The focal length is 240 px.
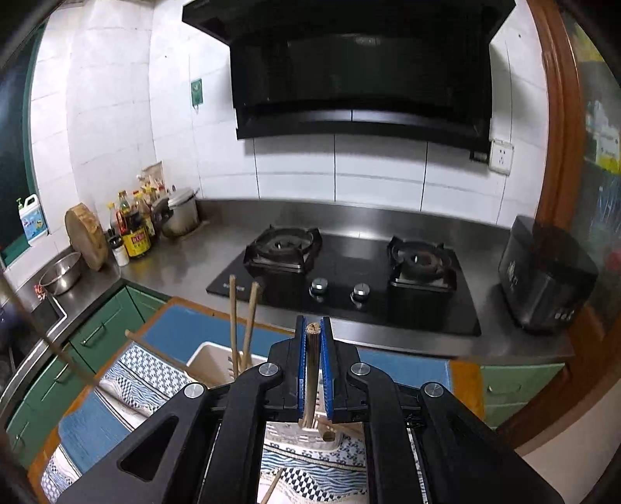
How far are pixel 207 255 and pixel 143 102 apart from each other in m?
0.964

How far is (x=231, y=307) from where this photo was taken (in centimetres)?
24.7

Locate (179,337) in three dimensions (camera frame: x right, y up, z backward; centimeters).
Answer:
(-29.8, -16.8, -47.1)

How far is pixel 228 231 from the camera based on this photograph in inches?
39.13

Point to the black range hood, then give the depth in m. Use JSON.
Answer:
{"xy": [357, 70], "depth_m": 0.537}

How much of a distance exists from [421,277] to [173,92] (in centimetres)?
132.6

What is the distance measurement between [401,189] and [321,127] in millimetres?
357

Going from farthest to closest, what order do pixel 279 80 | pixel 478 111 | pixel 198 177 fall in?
pixel 198 177 > pixel 279 80 > pixel 478 111

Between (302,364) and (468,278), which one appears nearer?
(302,364)

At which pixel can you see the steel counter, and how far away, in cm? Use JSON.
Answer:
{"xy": [217, 256], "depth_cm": 81.5}

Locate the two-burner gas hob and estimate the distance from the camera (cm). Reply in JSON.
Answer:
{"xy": [349, 279], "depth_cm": 67.0}

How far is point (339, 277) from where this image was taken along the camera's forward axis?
0.680 m

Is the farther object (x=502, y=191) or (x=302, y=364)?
(x=502, y=191)

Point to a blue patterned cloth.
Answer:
[117, 388]

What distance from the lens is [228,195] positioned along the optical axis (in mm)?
1028

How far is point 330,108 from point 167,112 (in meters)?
0.853

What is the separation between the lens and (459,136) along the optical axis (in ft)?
1.856

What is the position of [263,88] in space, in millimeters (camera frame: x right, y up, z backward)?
(-156, 600, -643)

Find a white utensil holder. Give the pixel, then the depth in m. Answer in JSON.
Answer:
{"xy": [212, 363], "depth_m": 0.289}

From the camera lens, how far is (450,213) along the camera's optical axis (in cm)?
76.7

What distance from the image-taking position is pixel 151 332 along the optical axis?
47.6 centimetres

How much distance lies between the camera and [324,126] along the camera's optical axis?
2.282 feet
